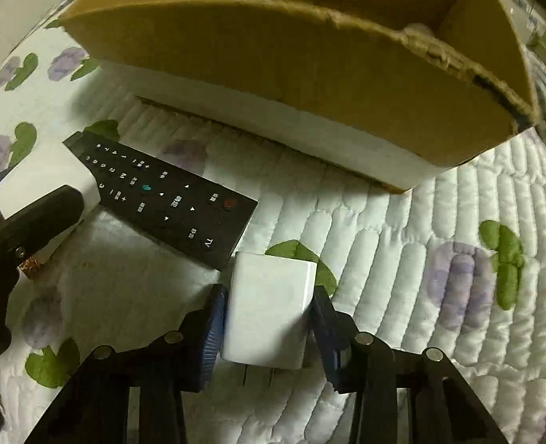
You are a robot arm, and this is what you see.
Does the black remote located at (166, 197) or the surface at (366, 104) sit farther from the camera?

the black remote located at (166, 197)

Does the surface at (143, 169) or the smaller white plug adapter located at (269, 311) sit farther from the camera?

the surface at (143, 169)

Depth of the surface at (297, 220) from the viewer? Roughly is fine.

roughly 134mm

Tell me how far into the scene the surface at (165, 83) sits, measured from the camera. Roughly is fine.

roughly 104mm

